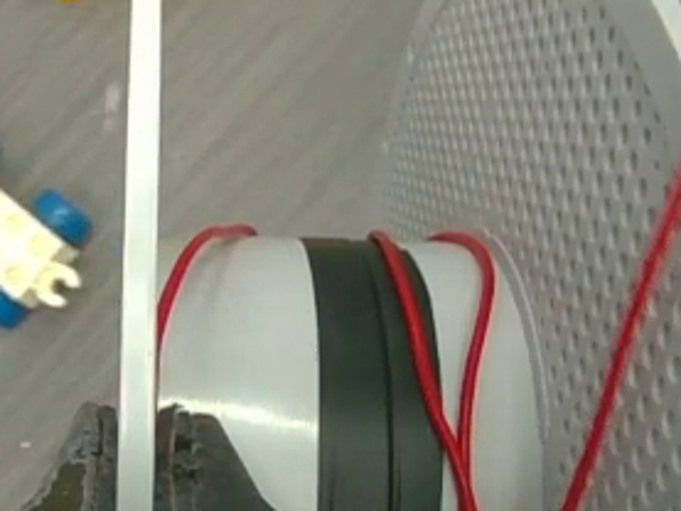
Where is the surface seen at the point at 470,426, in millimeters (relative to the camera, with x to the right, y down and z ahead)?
(19, 26, 168)

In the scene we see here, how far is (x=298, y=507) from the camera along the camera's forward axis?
0.16 m

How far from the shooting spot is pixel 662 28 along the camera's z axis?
139 millimetres

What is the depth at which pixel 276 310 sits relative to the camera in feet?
0.57

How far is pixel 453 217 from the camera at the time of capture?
211 mm

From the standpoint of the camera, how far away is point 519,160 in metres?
0.18

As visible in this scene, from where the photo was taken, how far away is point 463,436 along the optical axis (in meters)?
0.17

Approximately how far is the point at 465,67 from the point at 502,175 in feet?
0.10

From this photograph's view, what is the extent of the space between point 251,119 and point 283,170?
0.096 ft

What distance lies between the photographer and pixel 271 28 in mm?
486

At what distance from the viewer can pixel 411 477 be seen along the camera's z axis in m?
0.17

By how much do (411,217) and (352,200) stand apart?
8.87 inches

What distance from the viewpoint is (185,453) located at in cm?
11.6

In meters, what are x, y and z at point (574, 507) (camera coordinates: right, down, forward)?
(0.032, 0.035, 0.153)

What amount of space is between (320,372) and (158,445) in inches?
2.14

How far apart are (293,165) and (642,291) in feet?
1.10

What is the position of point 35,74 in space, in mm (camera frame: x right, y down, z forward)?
(-147, -87, 498)
